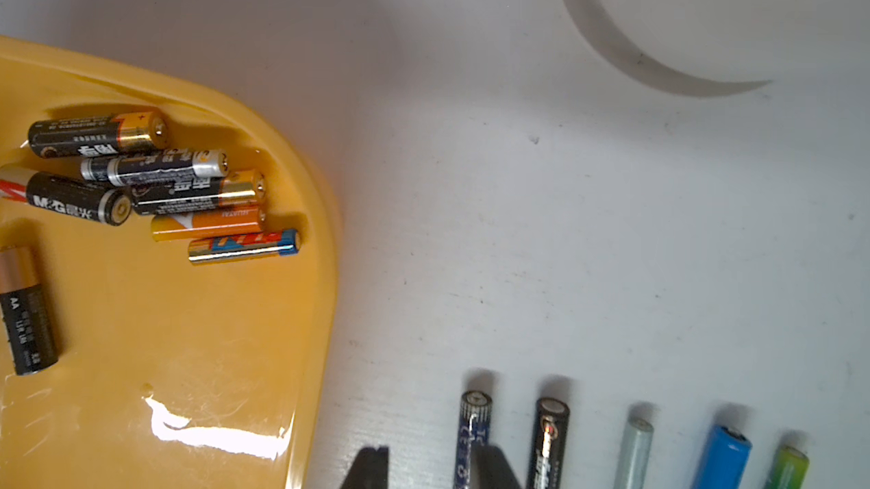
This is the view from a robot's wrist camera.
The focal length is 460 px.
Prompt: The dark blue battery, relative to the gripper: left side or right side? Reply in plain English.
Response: Relative to the end effector, the dark blue battery falls on the right.

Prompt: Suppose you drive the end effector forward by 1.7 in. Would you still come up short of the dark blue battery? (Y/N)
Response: Y.

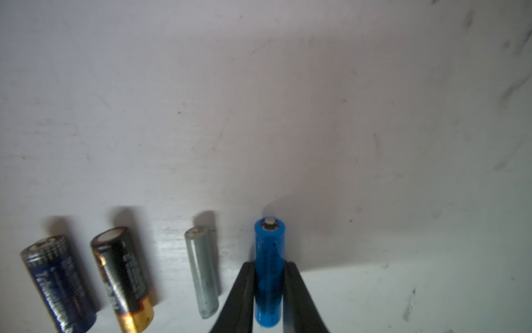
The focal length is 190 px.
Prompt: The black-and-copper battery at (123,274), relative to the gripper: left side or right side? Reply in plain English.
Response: Relative to the end effector, the black-and-copper battery at (123,274) falls on the left.

